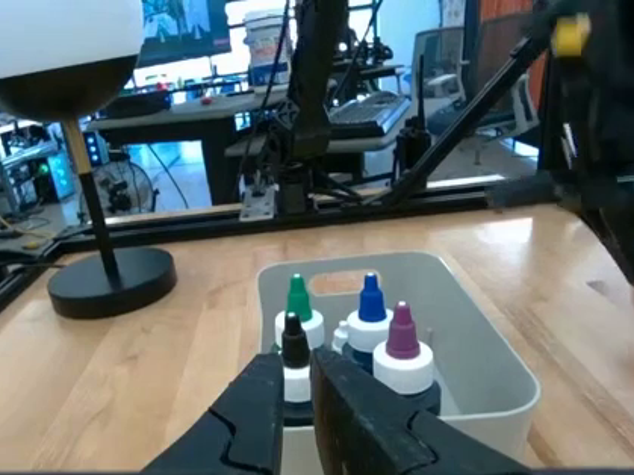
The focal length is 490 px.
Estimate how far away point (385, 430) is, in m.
0.068
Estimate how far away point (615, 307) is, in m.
0.433
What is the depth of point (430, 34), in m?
4.087
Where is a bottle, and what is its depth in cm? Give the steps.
Position in the image: (401, 354)
Opposite edges: (374, 368), (431, 355)
Apparent size = sqrt((431 - 374)^2 + (368 - 355)^2) = 58 px
True size ≈ 2.8 cm
Depth = focal length * true size / apparent size = 490 * 2.8 / 58 = 23.7 cm
